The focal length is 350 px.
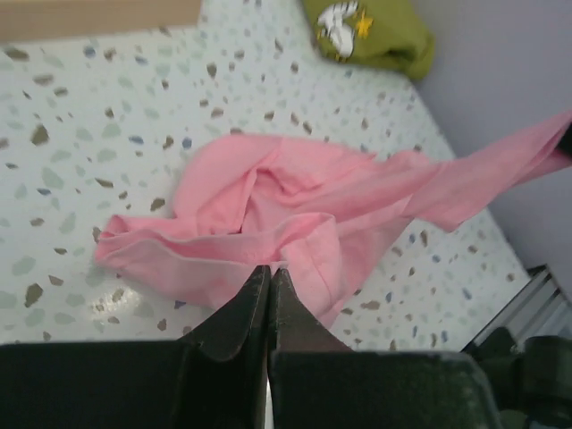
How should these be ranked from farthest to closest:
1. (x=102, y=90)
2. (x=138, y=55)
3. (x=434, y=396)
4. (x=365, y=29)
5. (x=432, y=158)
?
1. (x=432, y=158)
2. (x=365, y=29)
3. (x=138, y=55)
4. (x=102, y=90)
5. (x=434, y=396)

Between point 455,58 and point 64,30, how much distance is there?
0.625 metres

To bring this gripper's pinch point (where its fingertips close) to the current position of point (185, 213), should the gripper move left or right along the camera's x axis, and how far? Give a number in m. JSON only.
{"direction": "left", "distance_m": 0.103}

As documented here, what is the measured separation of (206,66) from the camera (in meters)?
0.478

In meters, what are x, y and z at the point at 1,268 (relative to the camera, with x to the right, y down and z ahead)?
(-0.253, 0.045, 0.300)

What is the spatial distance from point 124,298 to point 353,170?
326 millimetres

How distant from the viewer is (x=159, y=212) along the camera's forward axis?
37.8 cm

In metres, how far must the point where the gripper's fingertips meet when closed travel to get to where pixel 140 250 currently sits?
0.213

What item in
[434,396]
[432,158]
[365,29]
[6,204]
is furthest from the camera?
[432,158]

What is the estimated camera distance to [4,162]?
13.03 inches

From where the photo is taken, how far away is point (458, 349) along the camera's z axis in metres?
0.488

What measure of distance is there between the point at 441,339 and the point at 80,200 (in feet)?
1.570

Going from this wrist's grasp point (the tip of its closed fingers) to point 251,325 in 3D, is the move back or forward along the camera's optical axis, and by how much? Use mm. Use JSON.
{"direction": "back", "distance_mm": 63}

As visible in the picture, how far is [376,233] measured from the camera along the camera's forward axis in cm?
34.7

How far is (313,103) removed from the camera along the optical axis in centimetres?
54.2

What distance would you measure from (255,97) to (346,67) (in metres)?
0.208

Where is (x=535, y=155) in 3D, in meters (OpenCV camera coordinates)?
(0.181, -0.046, 0.255)

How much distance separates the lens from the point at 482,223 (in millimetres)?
618

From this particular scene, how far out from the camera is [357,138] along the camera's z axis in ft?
1.828

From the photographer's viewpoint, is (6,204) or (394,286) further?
(394,286)

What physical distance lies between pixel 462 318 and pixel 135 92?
1.784 feet

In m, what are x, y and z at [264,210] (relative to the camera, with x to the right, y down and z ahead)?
(-0.032, -0.008, 0.406)

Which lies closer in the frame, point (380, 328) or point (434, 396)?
point (434, 396)

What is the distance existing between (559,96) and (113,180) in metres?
0.655

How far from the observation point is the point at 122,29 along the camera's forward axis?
0.433m

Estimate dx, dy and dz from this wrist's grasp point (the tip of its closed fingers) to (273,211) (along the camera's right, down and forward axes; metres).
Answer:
(-0.014, -0.032, 0.264)

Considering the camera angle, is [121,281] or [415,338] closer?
[121,281]
